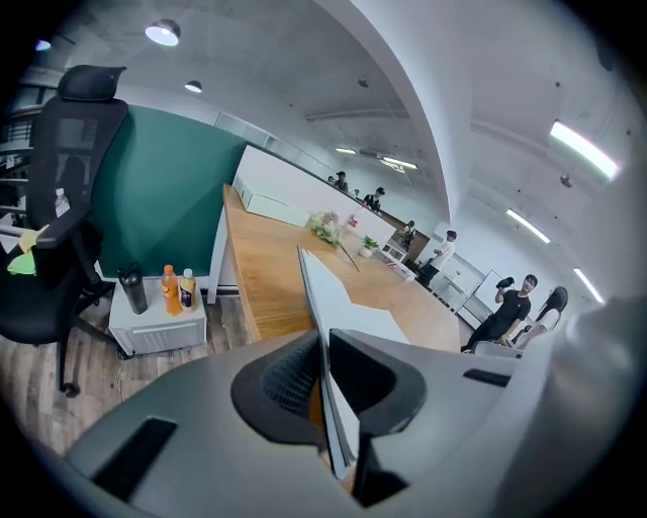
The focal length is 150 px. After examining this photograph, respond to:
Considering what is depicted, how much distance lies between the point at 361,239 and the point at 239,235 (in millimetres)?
894

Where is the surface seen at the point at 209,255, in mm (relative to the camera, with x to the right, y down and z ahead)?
(-675, -4, 806)

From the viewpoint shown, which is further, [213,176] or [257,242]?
[213,176]

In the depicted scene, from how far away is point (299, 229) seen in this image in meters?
0.558

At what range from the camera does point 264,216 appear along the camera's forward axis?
0.477m

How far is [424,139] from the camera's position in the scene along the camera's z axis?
1.403 metres

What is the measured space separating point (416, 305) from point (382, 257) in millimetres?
382

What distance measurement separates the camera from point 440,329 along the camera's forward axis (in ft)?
1.368

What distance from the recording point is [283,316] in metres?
0.199

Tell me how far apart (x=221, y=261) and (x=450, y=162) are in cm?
321.3

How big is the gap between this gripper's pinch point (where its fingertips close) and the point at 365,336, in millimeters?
28

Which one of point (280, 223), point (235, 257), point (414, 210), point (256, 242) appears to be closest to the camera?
point (235, 257)

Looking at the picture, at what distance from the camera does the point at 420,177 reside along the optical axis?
4.246 meters

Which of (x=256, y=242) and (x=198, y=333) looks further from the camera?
(x=198, y=333)

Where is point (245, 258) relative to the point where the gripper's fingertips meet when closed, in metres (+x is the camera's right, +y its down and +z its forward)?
(-0.146, -0.049, 0.150)

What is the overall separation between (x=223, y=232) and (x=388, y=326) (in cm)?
81.6

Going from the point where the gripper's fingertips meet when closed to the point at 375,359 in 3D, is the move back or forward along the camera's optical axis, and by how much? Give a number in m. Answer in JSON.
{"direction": "back", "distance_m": 0.045}

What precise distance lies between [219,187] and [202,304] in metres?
0.565

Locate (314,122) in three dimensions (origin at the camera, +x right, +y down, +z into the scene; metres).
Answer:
(-0.240, -4.697, 4.390)

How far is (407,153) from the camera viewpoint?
144.21 inches

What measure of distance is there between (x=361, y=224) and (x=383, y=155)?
14.913 ft

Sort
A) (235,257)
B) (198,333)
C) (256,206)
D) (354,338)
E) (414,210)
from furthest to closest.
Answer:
(414,210), (198,333), (256,206), (235,257), (354,338)

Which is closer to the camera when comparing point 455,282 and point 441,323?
point 441,323

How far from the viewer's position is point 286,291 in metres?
0.244

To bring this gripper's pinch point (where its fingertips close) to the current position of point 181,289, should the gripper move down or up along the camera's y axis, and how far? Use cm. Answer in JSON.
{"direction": "down", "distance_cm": 7.2}

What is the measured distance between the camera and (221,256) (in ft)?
2.513

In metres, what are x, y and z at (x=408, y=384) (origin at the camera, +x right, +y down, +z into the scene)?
(0.034, 0.050, 0.044)
